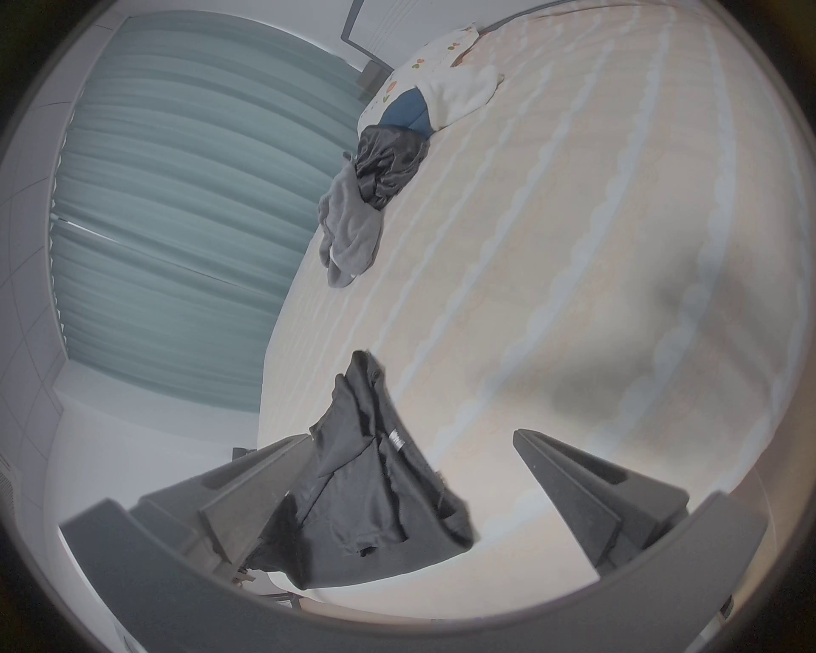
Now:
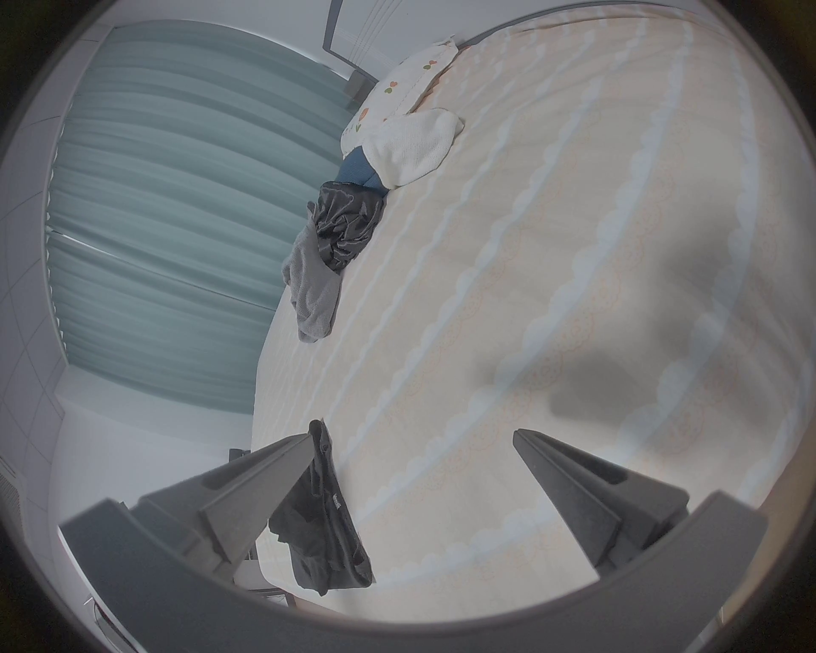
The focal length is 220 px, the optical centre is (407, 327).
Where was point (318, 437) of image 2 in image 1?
[365, 368]
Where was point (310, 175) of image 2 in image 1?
[323, 162]
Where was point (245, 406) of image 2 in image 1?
[248, 403]
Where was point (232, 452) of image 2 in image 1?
[235, 450]
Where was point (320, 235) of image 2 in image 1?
[361, 174]
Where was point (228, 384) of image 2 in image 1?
[231, 379]
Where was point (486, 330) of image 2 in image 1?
[584, 171]
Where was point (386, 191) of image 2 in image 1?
[431, 133]
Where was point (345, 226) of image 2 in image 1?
[391, 160]
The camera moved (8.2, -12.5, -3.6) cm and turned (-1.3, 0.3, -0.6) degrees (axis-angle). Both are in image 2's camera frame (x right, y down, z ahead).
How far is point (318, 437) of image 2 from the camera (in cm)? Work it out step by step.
In image 1: (365, 368)
Lens distortion: too large to triangulate
Depth: about 30.3 cm
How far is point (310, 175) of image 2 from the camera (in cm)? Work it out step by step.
In image 1: (323, 162)
Lens distortion: too large to triangulate
Depth: about 116.5 cm
